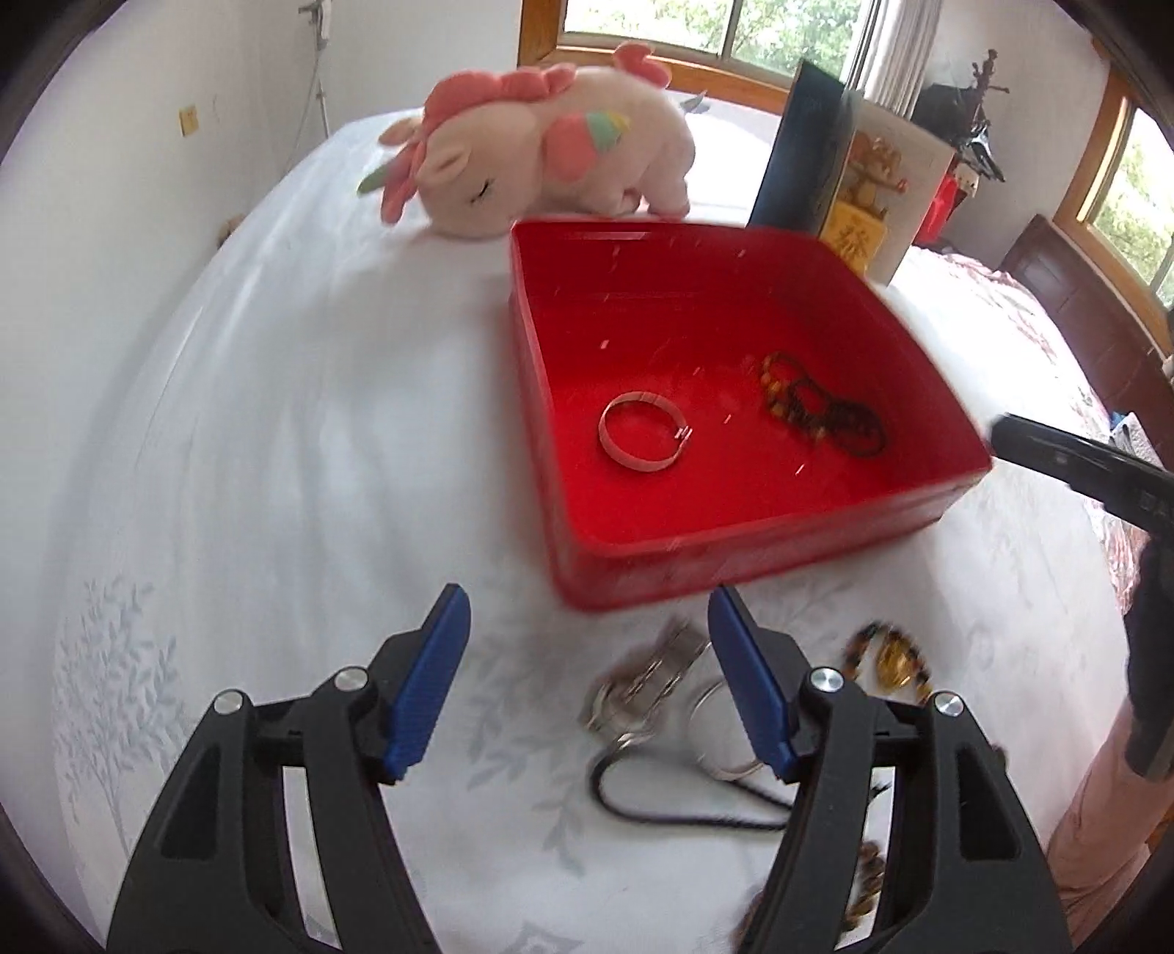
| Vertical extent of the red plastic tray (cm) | 6.7 |
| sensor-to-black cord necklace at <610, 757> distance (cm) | 16.0 |
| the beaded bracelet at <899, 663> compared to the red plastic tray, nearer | beaded bracelet |
